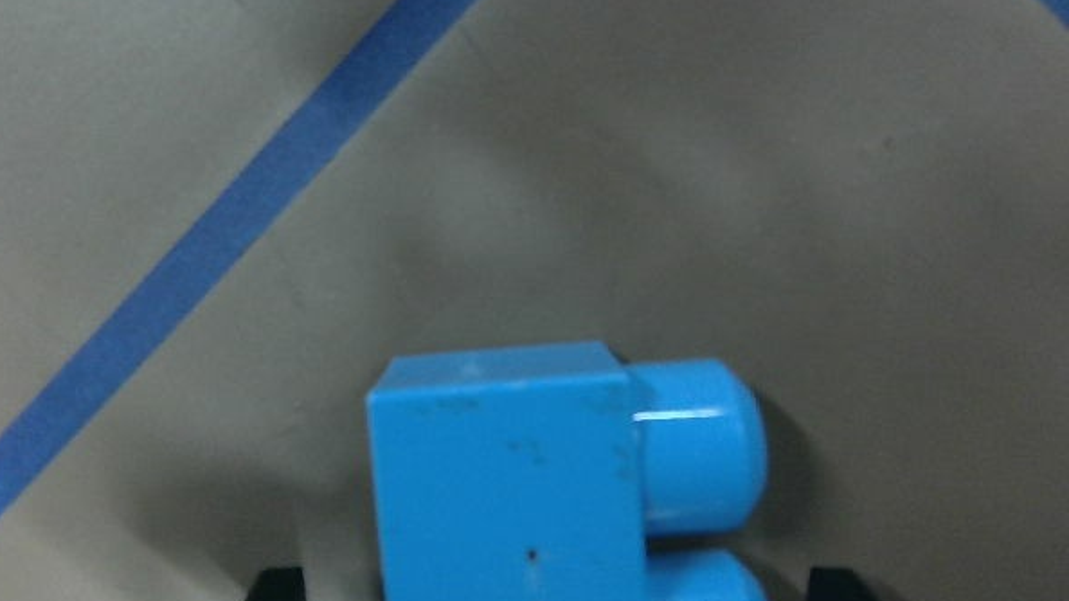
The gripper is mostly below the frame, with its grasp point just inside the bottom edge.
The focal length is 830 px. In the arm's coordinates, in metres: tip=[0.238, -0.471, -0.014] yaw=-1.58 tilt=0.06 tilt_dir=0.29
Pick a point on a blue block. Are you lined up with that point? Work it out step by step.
Blue block: pixel (531, 463)
Where the gripper would land: (562, 585)
Error right in the image: about -0.005 m
Error up in the image: about 0.035 m
Image right, in the arm's axes = (cos(yaw), sin(yaw)) = (cos(-1.58), sin(-1.58)) = (-0.009, -1.000)
Image up, in the arm's axes = (-sin(yaw), cos(yaw)) = (1.000, -0.009)
Move = error right * image right + error up * image up = -0.005 * (-0.009, -1.000) + 0.035 * (1.000, -0.009) = (0.035, 0.005) m
New position = tip + move = (0.238, -0.471) + (0.035, 0.005) = (0.273, -0.466) m
Distance to move = sqrt(0.035^2 + 0.005^2) = 0.035 m
Lined up (within 0.02 m)? 0.035 >= 0.02, so no
